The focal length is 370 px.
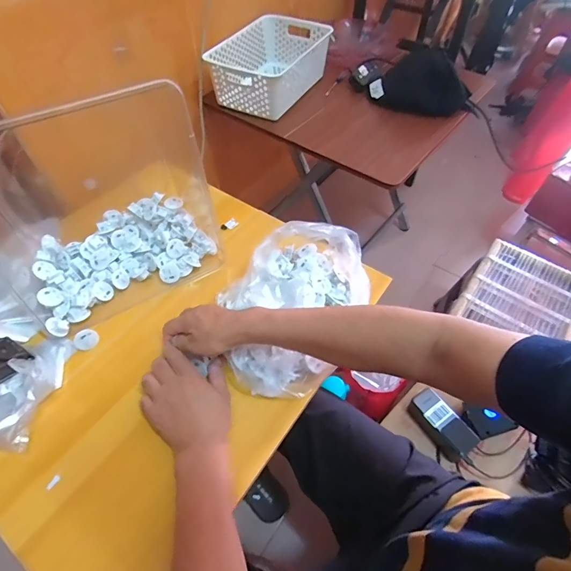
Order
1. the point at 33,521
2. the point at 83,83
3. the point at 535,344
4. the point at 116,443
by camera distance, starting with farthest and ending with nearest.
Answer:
the point at 83,83
the point at 116,443
the point at 33,521
the point at 535,344

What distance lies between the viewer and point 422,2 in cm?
155.6

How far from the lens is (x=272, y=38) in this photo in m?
0.984

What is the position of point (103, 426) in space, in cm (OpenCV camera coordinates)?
(-25.2, 19.6, 50.7)

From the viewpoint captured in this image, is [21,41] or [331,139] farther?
[331,139]

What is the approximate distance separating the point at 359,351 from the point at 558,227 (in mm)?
1046

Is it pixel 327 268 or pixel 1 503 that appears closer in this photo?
pixel 1 503

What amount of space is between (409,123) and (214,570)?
94.8 centimetres

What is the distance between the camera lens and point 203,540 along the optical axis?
348mm

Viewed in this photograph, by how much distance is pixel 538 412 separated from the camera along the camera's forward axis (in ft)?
0.884

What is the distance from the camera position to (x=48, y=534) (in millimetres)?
414

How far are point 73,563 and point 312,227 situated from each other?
0.507 meters

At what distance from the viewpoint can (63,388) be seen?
1.671 feet

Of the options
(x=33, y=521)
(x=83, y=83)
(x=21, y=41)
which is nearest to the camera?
(x=33, y=521)

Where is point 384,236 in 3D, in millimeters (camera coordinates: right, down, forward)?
(380, -189, 1402)

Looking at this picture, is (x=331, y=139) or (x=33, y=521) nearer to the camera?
(x=33, y=521)

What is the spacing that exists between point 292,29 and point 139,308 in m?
0.834

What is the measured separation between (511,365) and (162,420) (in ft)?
1.251

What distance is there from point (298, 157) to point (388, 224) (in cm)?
54.7

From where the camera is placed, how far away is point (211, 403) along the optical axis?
46.2 cm

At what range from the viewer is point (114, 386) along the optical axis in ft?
1.768

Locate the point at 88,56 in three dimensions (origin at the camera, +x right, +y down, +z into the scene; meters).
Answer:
(-0.378, -0.441, 0.702)

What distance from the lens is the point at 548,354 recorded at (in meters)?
0.284
